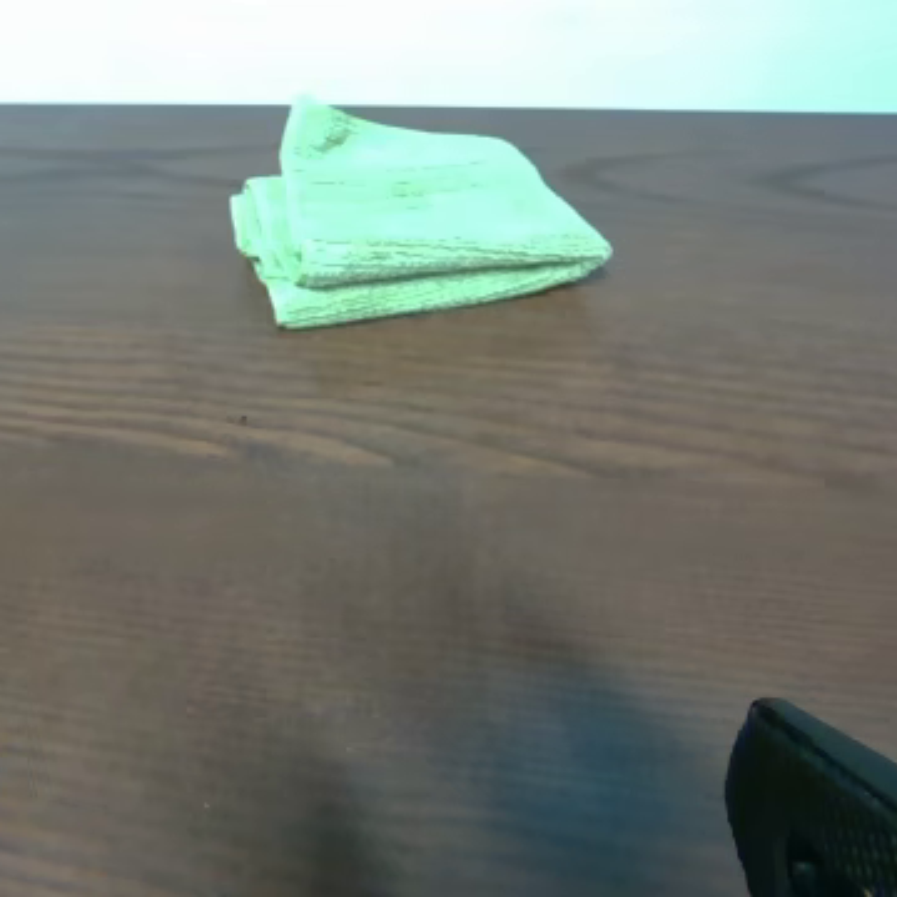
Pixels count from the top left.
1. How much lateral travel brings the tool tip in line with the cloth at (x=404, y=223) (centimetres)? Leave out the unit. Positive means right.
+2.4
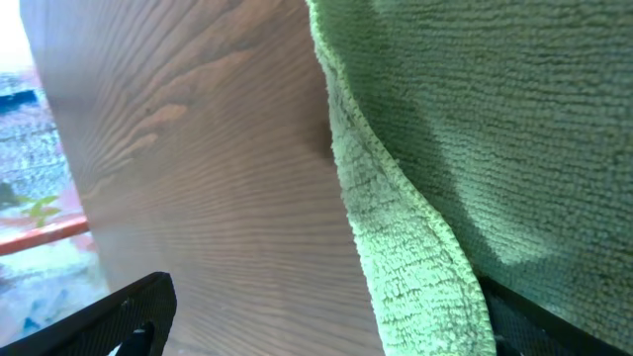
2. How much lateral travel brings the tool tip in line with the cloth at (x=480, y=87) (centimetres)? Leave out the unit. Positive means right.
+4.1
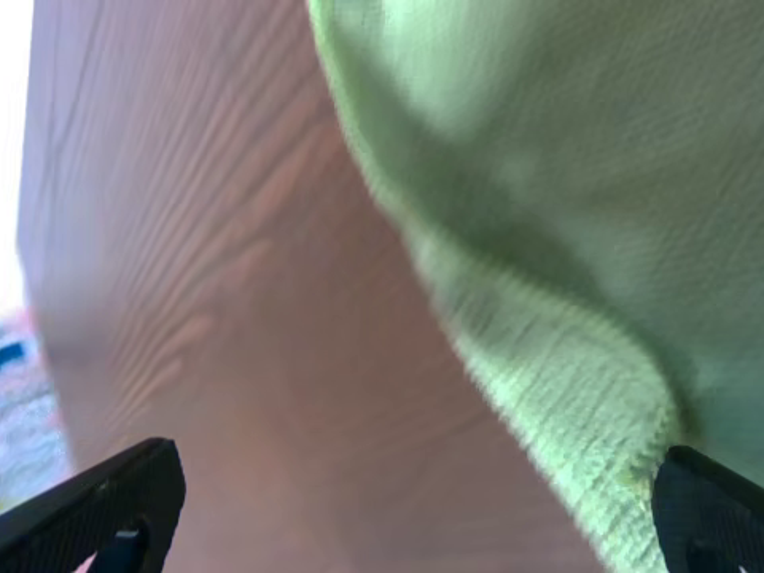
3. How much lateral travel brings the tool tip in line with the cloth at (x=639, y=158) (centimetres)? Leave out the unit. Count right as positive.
+4.6
